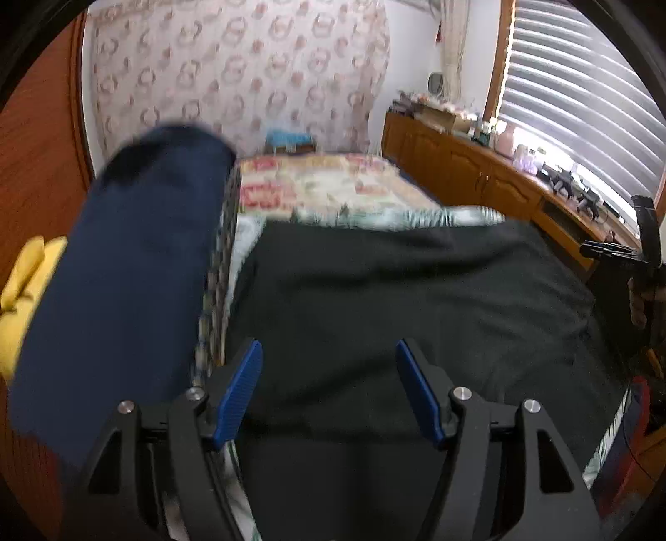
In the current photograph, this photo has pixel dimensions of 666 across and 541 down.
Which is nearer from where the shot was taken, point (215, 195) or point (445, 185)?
point (215, 195)

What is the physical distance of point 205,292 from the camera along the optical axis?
14.6cm

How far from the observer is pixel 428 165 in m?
1.678

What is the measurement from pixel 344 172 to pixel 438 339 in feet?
3.715

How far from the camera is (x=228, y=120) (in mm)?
1526

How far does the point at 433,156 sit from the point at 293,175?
110.9 cm

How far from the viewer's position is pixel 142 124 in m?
1.221

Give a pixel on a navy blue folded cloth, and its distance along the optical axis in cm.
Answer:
(125, 283), 11.3 cm

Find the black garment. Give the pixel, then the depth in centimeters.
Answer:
(416, 300), 25.0 centimeters

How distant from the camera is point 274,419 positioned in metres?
0.148

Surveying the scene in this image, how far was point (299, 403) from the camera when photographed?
0.162m

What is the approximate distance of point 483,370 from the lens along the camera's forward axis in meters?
0.193

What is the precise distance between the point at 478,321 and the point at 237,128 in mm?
1973

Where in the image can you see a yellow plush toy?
(25,291)

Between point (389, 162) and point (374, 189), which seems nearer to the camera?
point (374, 189)

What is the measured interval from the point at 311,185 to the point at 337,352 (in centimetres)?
97.7

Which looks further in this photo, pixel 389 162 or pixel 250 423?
pixel 389 162

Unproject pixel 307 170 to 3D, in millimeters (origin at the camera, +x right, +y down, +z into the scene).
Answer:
(-109, -514, 1169)

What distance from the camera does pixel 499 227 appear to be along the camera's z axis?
388 millimetres

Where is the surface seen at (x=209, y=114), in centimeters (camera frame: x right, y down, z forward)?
(-86.8, -117.2, 142.9)
